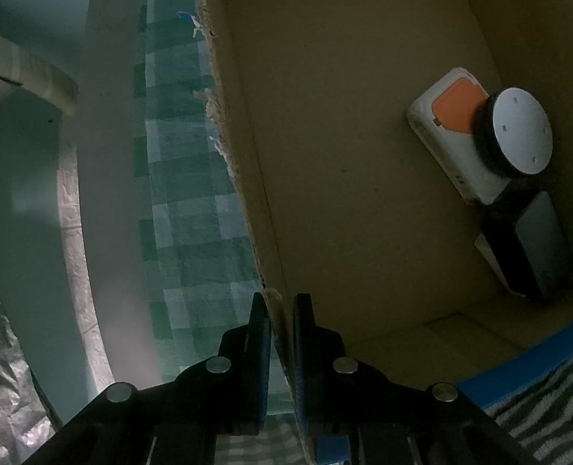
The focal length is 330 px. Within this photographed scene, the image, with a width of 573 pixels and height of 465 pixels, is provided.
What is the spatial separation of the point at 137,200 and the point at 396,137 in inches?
7.17

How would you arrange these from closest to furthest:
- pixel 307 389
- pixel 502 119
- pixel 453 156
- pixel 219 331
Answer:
pixel 307 389, pixel 502 119, pixel 453 156, pixel 219 331

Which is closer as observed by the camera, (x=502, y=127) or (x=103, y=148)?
(x=502, y=127)

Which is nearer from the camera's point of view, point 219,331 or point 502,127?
point 502,127

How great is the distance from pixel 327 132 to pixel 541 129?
5.79 inches

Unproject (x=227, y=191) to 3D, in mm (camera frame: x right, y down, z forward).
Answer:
(-38, -26, 208)

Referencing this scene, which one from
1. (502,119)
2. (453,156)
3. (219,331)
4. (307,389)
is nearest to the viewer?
(307,389)

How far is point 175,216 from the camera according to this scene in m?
0.208

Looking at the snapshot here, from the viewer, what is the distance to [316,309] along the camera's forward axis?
0.203 m

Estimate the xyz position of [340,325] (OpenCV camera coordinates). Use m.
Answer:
(0.036, 0.061, 0.205)

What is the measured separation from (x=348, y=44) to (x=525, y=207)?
0.522 ft

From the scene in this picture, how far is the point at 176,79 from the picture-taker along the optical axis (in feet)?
0.662

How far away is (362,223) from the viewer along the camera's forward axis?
0.666ft

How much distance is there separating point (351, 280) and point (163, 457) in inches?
6.69

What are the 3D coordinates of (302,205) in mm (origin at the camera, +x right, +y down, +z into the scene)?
(10, -17, 201)

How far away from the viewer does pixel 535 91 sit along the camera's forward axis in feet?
0.567

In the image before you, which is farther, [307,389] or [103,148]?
[103,148]

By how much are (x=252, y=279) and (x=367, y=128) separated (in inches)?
4.94

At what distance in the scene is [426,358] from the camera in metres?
0.167

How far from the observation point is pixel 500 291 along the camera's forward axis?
205 millimetres

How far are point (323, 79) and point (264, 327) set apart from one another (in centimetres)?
16.8

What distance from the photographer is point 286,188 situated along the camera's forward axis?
200 mm

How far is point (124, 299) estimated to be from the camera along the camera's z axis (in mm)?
212
